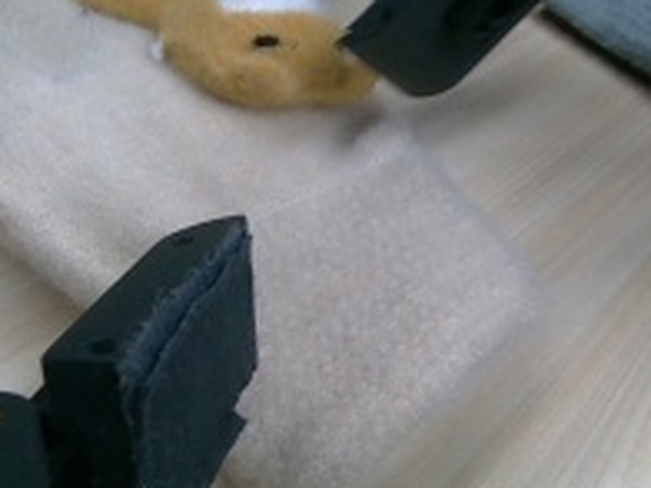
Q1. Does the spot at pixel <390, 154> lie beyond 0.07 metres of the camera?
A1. yep

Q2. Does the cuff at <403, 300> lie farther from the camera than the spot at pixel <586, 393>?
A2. nope

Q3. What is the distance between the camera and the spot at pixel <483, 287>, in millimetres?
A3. around 144 millimetres

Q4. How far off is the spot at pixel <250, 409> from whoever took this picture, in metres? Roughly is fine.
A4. around 0.13 metres

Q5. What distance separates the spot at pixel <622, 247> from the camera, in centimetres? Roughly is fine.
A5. around 22 centimetres

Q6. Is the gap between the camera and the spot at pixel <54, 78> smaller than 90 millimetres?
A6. nope

